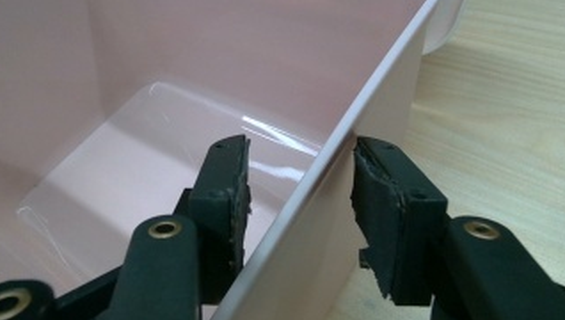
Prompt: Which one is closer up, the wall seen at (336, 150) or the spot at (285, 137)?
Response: The wall seen at (336, 150), it seems.

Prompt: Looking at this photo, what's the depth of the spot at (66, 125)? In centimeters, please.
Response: Close to 25.7 centimeters.

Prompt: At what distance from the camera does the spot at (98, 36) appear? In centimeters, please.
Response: Roughly 25.2 centimeters from the viewpoint.

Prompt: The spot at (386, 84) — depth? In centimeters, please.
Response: Approximately 9.4 centimeters.

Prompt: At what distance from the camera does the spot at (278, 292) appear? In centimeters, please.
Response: 8.5 centimeters from the camera.

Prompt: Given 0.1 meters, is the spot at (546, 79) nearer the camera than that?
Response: no

